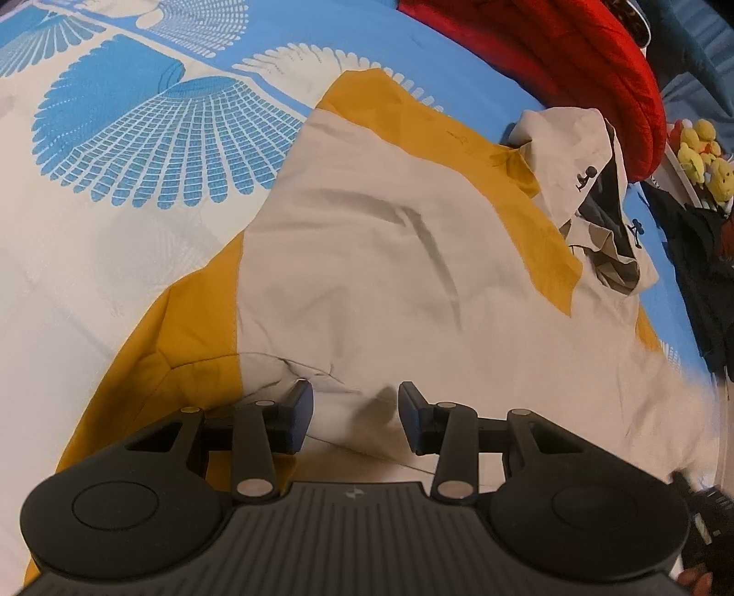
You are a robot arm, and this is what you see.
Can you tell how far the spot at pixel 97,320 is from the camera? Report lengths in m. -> 0.148 m.
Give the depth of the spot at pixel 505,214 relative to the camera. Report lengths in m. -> 0.238 m.
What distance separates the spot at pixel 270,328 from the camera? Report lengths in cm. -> 17.0 cm.
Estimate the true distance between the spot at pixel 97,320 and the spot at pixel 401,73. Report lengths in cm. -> 38.3 cm.
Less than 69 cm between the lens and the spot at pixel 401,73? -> Yes.
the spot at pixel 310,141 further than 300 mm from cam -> No.
